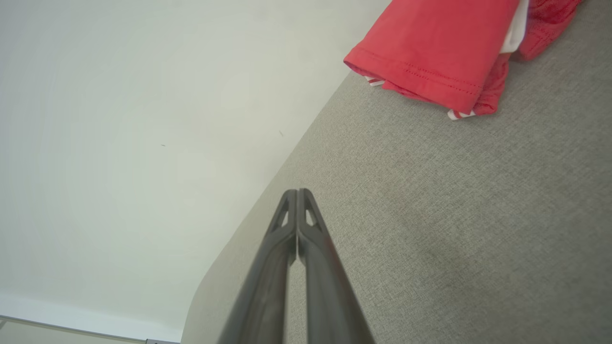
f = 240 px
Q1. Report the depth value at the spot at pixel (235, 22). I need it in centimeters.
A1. Approximately 46.6 centimeters

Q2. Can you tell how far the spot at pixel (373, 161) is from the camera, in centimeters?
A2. Approximately 25.9 centimeters

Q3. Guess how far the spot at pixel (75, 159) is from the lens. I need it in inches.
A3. Approximately 21.7 inches

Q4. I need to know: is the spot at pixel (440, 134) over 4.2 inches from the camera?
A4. Yes

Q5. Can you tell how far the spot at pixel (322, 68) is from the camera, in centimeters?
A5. Approximately 53.0 centimeters

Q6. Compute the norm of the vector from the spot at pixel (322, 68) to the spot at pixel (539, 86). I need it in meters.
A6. Approximately 0.450 meters

